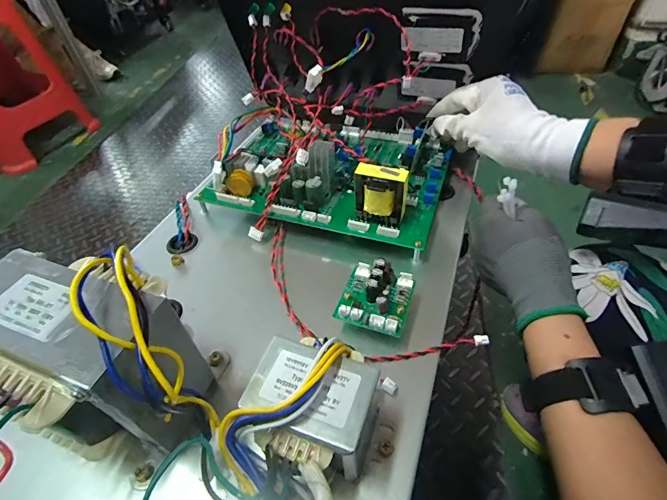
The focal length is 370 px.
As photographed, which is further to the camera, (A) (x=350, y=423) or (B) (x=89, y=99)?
(B) (x=89, y=99)

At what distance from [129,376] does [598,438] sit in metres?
0.274

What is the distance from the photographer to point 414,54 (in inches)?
15.33

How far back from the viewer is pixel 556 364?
0.267 meters

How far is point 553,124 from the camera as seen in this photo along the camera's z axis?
328 mm

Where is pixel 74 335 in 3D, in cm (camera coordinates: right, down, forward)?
(-12.5, 4.2, 17.8)

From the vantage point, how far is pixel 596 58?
1.545 metres

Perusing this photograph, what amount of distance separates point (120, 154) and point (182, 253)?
121.0cm

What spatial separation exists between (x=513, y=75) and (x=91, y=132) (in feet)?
5.565

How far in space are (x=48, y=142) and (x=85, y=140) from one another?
13.3 cm

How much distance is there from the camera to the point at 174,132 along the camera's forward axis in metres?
1.428

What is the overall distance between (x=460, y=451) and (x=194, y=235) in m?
0.505

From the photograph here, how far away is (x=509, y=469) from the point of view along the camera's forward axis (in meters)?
0.583

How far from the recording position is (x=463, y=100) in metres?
0.382

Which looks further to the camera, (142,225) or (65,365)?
(142,225)

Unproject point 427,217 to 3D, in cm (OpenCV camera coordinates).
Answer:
(9.0, -3.1, 35.2)

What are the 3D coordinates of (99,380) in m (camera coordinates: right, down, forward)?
(-0.103, 0.057, 0.162)

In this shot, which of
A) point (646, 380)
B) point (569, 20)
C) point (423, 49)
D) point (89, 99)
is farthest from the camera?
point (89, 99)

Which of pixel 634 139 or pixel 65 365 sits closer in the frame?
pixel 65 365

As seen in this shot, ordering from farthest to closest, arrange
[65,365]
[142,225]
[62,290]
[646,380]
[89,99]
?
[89,99] → [142,225] → [646,380] → [62,290] → [65,365]

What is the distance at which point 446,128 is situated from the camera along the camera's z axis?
0.397 m

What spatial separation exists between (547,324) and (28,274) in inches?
13.59

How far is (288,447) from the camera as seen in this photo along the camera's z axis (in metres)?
0.194
